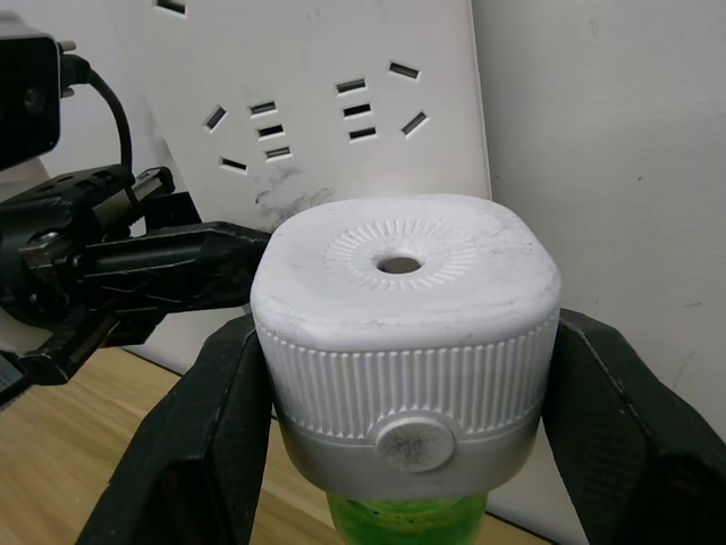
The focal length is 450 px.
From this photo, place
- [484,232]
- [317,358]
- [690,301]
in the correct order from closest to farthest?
[317,358] → [484,232] → [690,301]

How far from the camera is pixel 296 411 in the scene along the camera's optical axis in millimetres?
78

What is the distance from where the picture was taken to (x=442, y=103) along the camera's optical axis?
0.364 feet

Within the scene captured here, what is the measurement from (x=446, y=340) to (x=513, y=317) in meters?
0.011

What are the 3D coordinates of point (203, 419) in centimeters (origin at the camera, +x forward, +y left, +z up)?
(6.2, 2.3, -2.1)

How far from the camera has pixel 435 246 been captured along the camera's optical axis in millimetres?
90

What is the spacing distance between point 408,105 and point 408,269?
4.7 centimetres

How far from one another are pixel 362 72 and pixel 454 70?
22 mm

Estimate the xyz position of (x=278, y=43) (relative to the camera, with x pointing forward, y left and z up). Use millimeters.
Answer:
(108, 21, 56)

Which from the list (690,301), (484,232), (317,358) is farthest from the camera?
(690,301)

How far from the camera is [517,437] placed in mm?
78

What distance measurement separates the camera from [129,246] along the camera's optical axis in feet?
0.453

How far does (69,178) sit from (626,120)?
190mm

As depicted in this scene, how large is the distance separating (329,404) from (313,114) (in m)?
0.077

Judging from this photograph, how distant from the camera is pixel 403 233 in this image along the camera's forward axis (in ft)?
0.319

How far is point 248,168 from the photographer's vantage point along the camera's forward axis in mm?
128

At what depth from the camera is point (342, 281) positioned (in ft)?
0.259

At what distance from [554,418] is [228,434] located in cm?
6.0

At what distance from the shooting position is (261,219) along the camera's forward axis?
13.6 cm

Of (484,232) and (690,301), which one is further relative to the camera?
(690,301)

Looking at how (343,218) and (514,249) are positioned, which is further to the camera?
(343,218)

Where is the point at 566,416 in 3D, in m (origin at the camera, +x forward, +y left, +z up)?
(0.079, -0.036, -0.026)

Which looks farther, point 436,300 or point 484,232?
point 484,232
